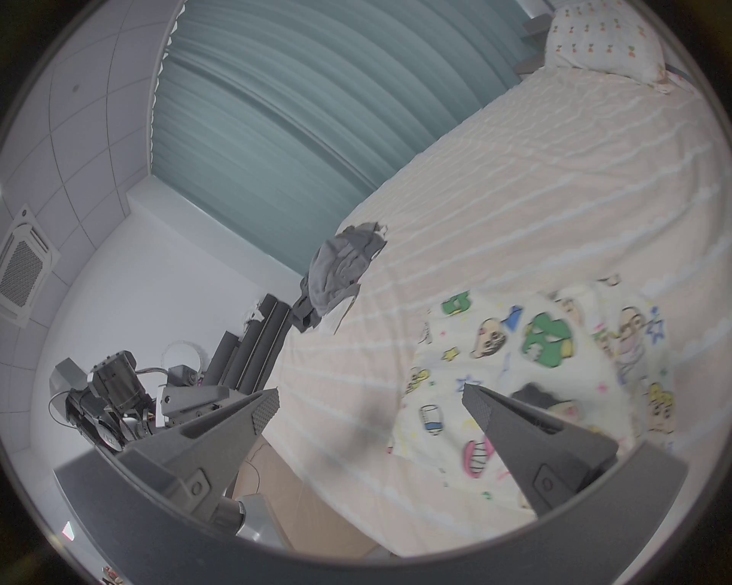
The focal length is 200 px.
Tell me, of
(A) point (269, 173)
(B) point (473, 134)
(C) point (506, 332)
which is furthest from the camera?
(A) point (269, 173)

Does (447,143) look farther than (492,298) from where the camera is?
Yes

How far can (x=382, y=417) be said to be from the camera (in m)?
0.28

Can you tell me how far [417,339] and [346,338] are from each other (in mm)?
234

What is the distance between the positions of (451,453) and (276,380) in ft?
2.57

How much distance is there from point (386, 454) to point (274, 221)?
2214mm

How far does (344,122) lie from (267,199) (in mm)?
1062

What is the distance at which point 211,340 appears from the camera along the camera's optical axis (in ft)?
6.21

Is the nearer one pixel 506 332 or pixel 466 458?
pixel 466 458

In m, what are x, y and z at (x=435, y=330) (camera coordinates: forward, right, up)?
(0.275, 0.101, -0.053)

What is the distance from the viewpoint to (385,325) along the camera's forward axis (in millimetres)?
411

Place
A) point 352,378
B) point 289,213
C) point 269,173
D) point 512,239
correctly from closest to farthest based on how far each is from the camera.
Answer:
point 512,239, point 352,378, point 269,173, point 289,213

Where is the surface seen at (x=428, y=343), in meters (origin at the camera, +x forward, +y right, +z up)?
(0.274, 0.091, -0.073)

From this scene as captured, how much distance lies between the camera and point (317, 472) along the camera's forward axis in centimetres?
30.6

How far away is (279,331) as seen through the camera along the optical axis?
7.354 feet

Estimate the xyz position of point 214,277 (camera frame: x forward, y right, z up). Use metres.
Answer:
(2.003, -1.809, 0.184)

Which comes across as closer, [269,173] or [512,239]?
[512,239]

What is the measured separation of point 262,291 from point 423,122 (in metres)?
2.35

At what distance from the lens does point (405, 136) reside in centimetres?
110.5

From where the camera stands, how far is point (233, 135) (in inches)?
47.31

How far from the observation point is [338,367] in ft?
1.51

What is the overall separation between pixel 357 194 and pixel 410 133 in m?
0.64

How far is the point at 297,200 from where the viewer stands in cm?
168.3
